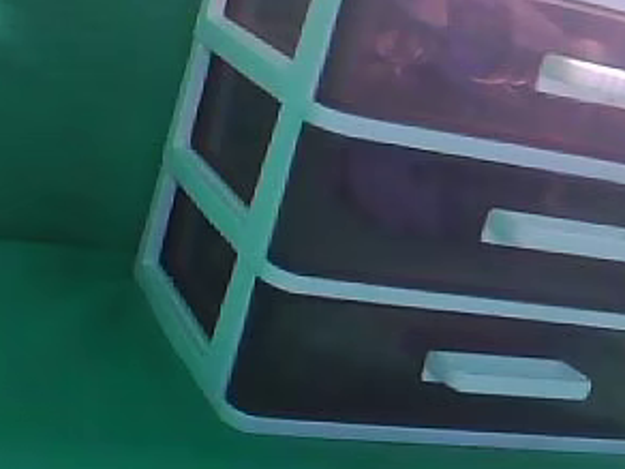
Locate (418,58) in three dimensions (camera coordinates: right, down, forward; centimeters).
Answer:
(5.5, -9.2, 57.4)

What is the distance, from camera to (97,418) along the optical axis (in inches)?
22.67

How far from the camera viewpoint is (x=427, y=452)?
0.657m

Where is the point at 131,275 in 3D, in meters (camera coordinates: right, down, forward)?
(-0.135, 0.030, 0.778)

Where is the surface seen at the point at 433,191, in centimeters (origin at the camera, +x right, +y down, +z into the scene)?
(6.6, -2.3, 60.2)

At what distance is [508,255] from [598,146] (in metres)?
0.078

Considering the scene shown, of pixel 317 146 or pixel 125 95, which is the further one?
pixel 125 95

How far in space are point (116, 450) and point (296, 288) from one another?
13.5 cm

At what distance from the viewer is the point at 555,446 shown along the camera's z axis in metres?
0.712

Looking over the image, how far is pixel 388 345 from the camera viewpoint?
0.629m

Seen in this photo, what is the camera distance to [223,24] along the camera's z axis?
0.704 m

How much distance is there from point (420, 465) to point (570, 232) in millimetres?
163

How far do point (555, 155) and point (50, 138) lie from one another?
347 millimetres

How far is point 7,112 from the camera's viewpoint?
28.60 inches

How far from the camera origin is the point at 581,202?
25.29 inches

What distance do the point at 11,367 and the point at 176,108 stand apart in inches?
9.87

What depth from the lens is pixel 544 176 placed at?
625 mm

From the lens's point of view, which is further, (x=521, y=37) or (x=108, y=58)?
(x=108, y=58)

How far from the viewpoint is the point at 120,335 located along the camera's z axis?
2.241ft

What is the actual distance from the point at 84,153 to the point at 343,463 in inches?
12.02

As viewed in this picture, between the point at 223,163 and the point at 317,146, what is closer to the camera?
the point at 317,146
